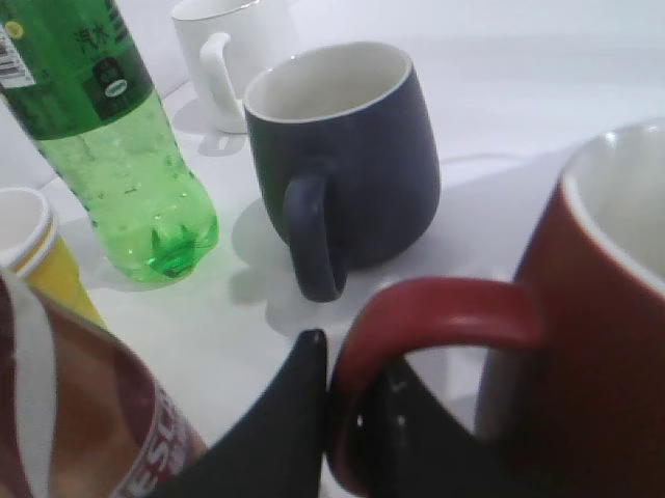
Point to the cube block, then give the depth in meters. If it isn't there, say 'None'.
None
Between point column 487, row 105 and point column 508, row 158, which is at greater depth? Reply in plain English.
Point column 487, row 105, I'd say.
depth from camera for point column 2, row 108
Reply in plain English.
About 0.368 m.
Does this frame include the dark grey mug? (yes/no)
yes
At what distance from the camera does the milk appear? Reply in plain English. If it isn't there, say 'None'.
None
